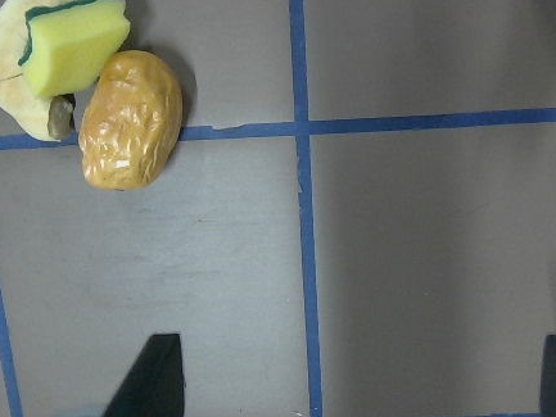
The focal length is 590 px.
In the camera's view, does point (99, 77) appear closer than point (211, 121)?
Yes

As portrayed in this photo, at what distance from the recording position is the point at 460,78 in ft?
1.34

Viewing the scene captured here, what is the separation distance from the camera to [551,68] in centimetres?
40.1

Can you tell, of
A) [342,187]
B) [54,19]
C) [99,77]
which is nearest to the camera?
[54,19]

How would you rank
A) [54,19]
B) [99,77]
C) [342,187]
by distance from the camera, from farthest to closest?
[342,187]
[99,77]
[54,19]

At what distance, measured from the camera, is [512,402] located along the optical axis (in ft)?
1.44

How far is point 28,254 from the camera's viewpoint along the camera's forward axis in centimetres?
45.4

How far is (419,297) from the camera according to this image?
433mm

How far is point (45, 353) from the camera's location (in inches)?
18.28

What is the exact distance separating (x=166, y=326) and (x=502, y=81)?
303 mm

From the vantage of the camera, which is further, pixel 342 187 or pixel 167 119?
pixel 342 187

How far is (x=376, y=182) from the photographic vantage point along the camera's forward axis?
0.42 meters

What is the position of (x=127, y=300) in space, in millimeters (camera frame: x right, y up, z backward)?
(-112, -69, -453)

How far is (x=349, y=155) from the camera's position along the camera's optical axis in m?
0.42

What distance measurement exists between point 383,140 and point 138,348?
0.24m

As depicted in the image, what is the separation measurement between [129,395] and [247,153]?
325mm

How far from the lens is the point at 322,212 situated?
43.0cm

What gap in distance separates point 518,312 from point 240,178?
22.6 cm

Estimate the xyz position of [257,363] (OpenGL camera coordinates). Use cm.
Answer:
(-1.5, -11.7, -45.2)

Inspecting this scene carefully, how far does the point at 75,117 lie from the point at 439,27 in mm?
265

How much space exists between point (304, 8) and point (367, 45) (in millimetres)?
50

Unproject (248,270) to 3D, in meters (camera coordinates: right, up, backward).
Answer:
(-0.022, -0.046, -0.441)

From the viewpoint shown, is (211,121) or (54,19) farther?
(211,121)
